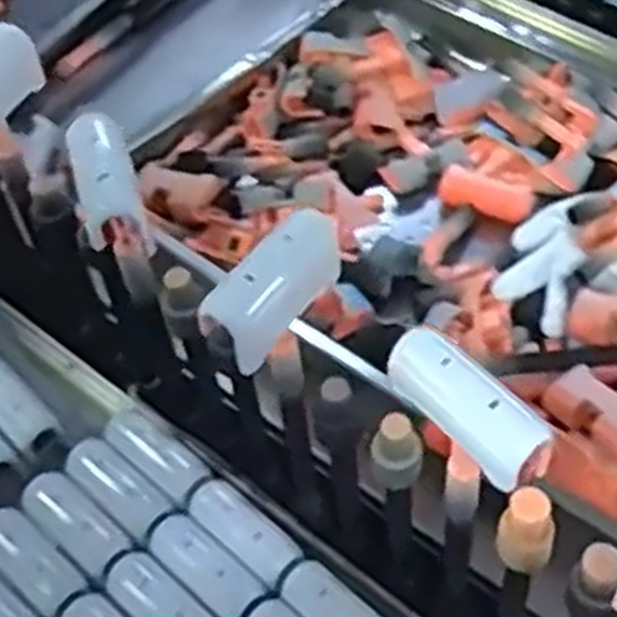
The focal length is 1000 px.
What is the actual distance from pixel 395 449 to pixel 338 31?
0.546m

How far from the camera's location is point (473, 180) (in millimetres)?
831

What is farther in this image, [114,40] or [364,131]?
[114,40]

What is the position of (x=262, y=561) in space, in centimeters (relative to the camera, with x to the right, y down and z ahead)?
(-2.5, 14.7, 61.2)

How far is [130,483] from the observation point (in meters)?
0.654

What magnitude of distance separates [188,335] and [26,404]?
0.159m

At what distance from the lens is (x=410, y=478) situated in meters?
0.508

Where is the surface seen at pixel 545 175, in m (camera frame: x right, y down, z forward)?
(0.201, -0.113, 0.827)

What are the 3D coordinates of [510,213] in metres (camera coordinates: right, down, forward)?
(0.171, -0.080, 0.827)

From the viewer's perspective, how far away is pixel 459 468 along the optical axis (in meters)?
0.470

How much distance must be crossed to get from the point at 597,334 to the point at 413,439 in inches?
10.26

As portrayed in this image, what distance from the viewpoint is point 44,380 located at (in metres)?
0.707

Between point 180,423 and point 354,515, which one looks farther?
point 180,423

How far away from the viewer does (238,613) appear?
1.956 feet

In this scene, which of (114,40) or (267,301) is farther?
(114,40)

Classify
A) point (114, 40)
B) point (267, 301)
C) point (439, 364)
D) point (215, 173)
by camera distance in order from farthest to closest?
point (114, 40) > point (215, 173) > point (267, 301) > point (439, 364)

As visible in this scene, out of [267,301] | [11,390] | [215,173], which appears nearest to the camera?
[267,301]

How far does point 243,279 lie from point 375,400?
3.98 inches

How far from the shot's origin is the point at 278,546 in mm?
618

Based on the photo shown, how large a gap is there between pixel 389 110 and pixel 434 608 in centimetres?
43.3

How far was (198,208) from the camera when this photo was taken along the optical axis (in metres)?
0.810

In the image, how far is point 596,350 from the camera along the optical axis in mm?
702

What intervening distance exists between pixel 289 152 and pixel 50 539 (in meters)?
0.374
